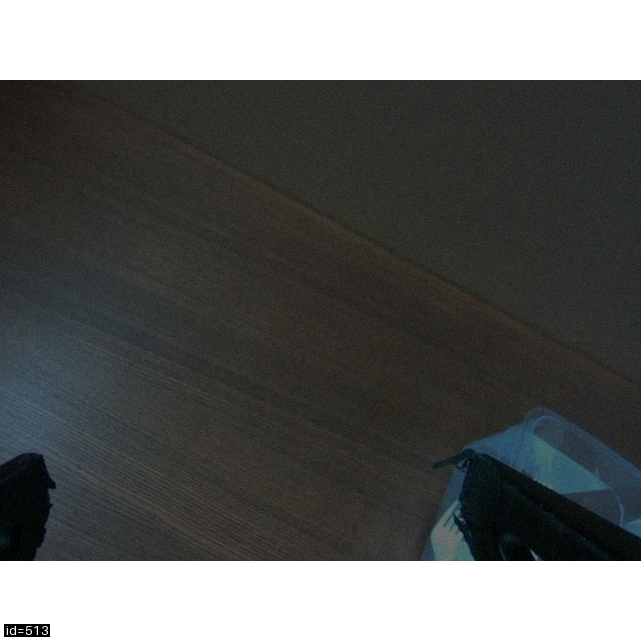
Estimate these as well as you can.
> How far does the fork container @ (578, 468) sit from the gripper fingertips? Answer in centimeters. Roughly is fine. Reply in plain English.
Roughly 42 centimetres.
